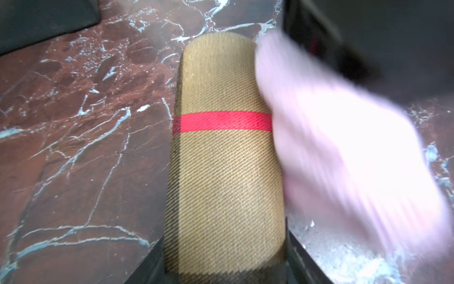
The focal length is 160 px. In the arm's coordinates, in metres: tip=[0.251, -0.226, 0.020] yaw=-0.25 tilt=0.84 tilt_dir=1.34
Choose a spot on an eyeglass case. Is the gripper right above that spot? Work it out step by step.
Eyeglass case: pixel (225, 172)
Going straight down, the gripper lands at: (227, 228)
Gap right in the image ≈ 0.000 m
Gap up in the image ≈ 0.027 m
Image right, in the arm's axes = (cos(yaw), sin(yaw)) = (cos(-0.25), sin(-0.25)) = (0.969, -0.247)
Image up, in the arm's axes = (-sin(yaw), cos(yaw)) = (0.247, 0.969)
Move = gap right × image right + gap up × image up = 0.000 × (0.969, -0.247) + 0.027 × (0.247, 0.969) = (0.007, 0.026) m
Goal = tip + move = (0.251, -0.226) + (0.007, 0.026) = (0.258, -0.200) m
Length of the move = √(0.007² + 0.026²) = 0.027 m
Lined up (within 0.02 m)? 0.027 ≥ 0.02, so no
